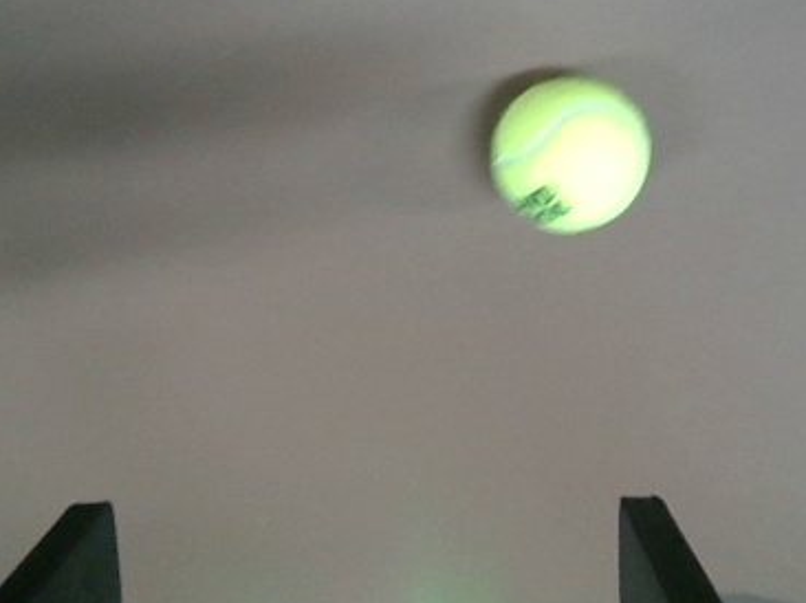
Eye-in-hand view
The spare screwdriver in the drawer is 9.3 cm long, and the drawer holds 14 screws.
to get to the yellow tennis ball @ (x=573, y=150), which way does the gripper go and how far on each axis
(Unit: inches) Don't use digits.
right: three inches, up: two inches, forward: eight inches
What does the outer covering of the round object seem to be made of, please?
Fuzzy felt
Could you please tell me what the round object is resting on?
A plain greyish surface
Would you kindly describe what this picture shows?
A yellow-green tennis ball with a pale curved seam and a dark green mark sits on a plain greyish surface, with two dark gripper fingers at the bottom edge.
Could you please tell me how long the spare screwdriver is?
9.3 cm
